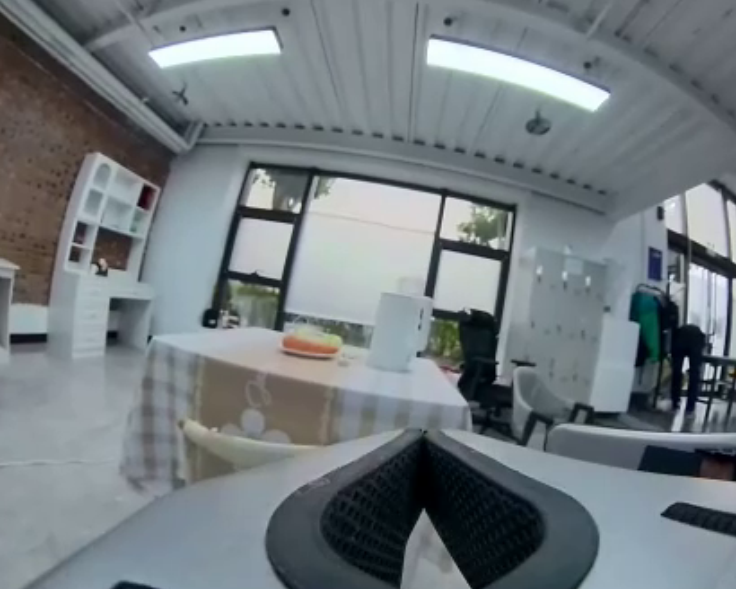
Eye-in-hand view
- depth from camera for pixel (x=171, y=239)
(in m) Leave out the unit.
= 3.12
- Depth estimate for pixel (x=246, y=96), please. (in m) Leave out the unit.
= 2.47
- distance camera pixel (x=173, y=207)
(in m) Leave out the unit.
= 3.16
- Need depth of pixel (x=169, y=255) from the camera. (in m) Leave out the unit.
= 3.11
